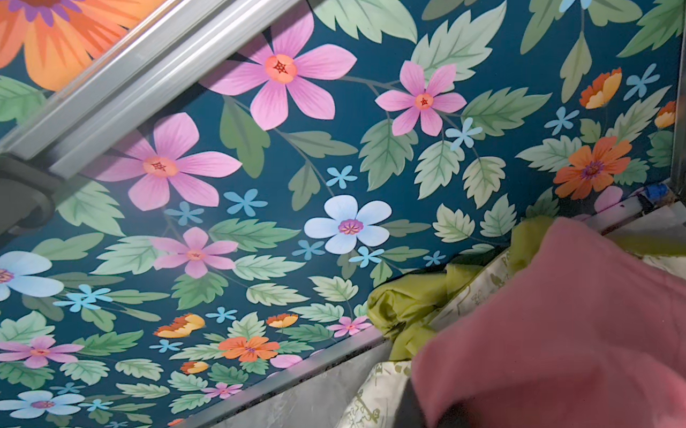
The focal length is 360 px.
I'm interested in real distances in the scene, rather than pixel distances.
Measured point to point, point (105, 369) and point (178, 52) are 0.474 meters apart.
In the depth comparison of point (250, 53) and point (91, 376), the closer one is point (250, 53).
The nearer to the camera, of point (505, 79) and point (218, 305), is point (505, 79).
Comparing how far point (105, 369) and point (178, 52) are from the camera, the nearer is point (178, 52).
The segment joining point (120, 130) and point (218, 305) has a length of 0.270 meters.
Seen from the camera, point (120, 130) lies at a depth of 0.239 meters.
